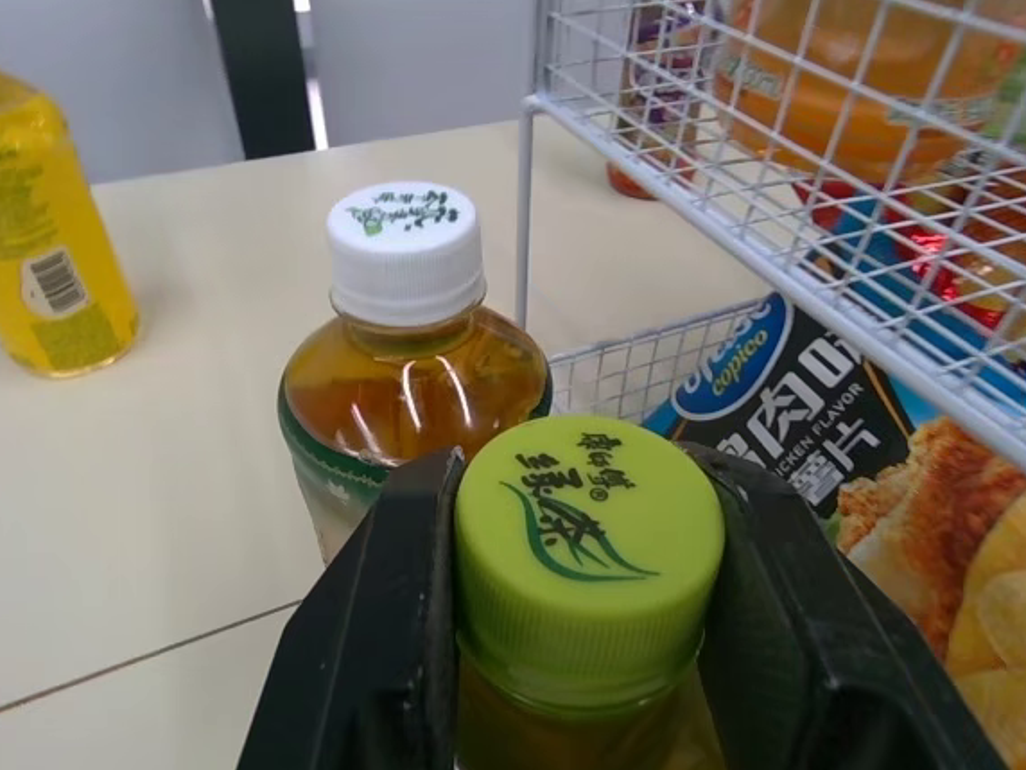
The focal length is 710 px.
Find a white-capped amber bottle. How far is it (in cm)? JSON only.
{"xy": [406, 370], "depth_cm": 14.1}
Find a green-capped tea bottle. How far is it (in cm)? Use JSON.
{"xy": [587, 544], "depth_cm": 7.5}
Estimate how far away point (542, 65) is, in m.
0.188
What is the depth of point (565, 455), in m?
0.087
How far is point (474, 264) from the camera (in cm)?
13.5
